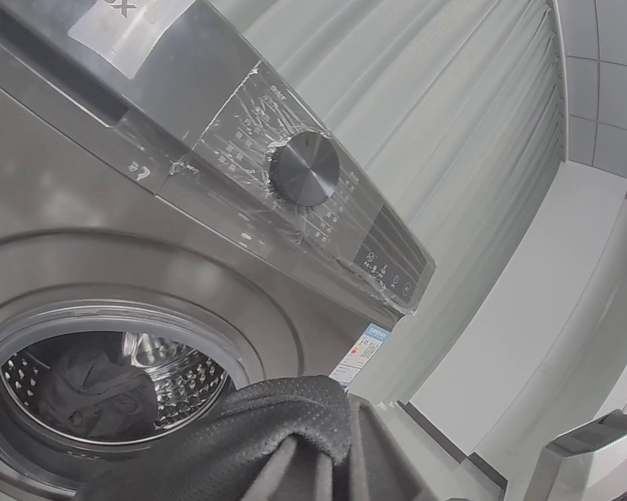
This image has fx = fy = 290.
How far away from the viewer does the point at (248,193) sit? 21.0 cm
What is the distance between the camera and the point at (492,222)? 169.8 cm
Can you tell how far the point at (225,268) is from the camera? 24.0 cm
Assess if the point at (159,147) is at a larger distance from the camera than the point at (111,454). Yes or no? no
